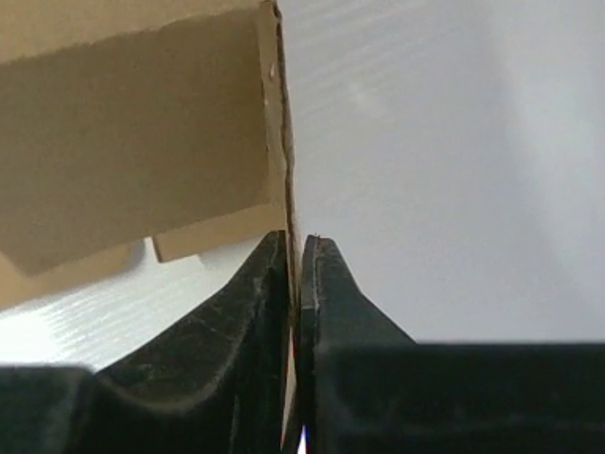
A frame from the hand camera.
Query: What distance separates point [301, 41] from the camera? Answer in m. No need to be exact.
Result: 0.28 m.
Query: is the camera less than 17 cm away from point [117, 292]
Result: No.
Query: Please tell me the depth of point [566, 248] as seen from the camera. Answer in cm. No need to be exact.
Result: 30 cm.
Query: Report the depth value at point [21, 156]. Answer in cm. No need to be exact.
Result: 12 cm.
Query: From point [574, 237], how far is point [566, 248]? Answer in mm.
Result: 6 mm.
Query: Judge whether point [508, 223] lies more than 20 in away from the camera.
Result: No.
